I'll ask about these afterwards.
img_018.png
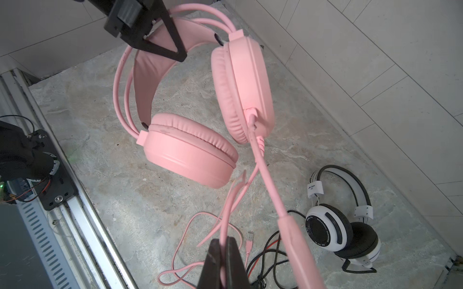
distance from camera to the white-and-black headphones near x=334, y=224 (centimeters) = 36.1
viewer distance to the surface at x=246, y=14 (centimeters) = 63.4
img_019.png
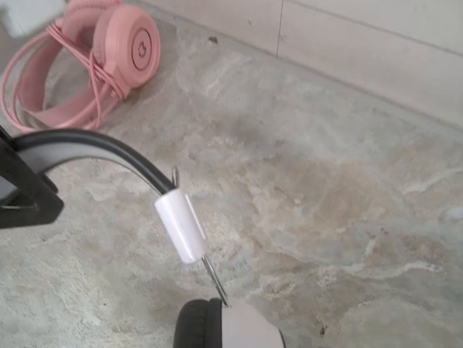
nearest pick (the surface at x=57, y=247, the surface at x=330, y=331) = surface at x=330, y=331
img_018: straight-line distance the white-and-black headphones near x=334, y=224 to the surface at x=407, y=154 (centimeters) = 32.5
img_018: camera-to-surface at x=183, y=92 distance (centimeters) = 52.2
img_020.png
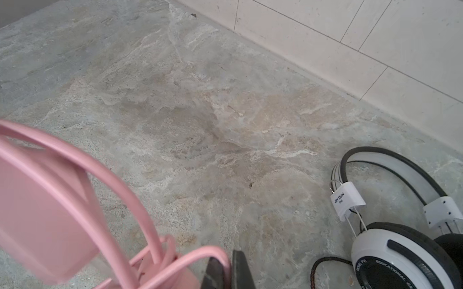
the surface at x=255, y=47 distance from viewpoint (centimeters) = 51.8
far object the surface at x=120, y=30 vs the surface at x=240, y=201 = surface at x=120, y=30
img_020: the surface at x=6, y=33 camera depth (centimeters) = 44.8
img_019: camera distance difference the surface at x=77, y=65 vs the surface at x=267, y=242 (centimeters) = 16.9
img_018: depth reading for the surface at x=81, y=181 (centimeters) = 41.9
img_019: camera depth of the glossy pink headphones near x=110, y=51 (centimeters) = 41.6
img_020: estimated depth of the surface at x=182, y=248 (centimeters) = 30.5
